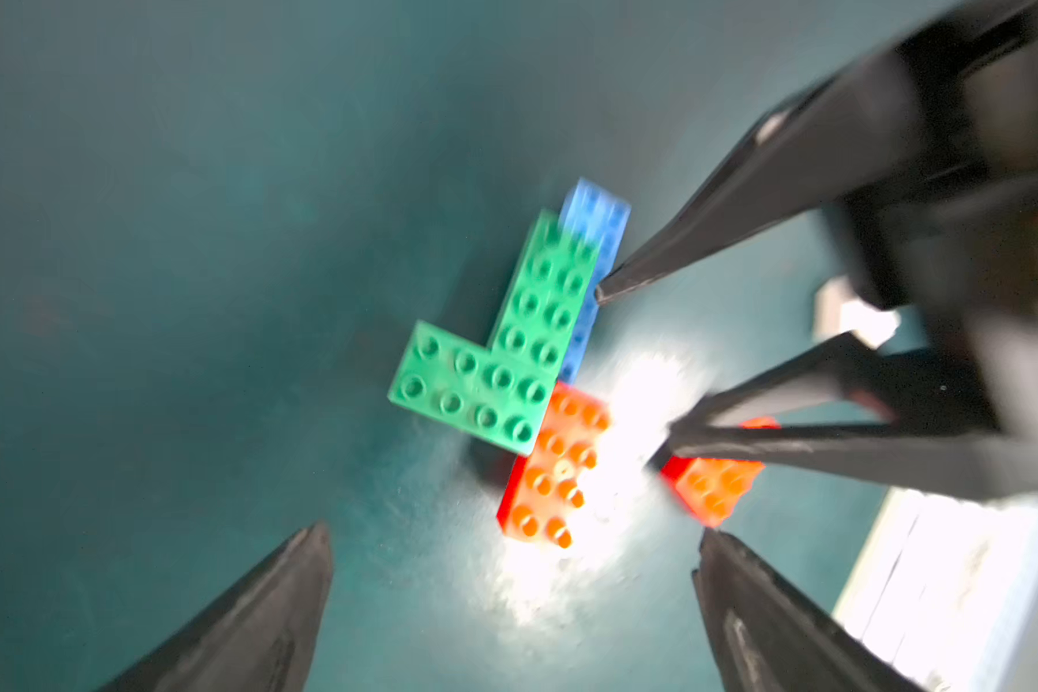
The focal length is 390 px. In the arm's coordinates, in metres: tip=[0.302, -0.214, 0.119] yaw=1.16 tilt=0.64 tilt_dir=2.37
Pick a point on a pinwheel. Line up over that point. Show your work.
Pinwheel: at (482, 384)
Where the gripper would land: (465, 470)
Gap right in the image ≈ 0.002 m
Gap up in the image ≈ 0.041 m
Image right, in the arm's axes = (cos(yaw), sin(yaw)) = (cos(1.16), sin(1.16)) = (0.399, 0.917)
Image up, in the arm's axes = (-sin(yaw), cos(yaw)) = (-0.917, 0.399)
Move = gap right · image right + gap up · image up = 0.002 · (0.399, 0.917) + 0.041 · (-0.917, 0.399) = (-0.037, 0.018) m
Goal = tip + move = (0.302, -0.214) + (-0.037, 0.018) = (0.265, -0.196) m
Distance to move = √((-0.037)² + 0.018²) = 0.041 m
Already lined up (within 0.02 m)? 0.041 ≥ 0.02, so no
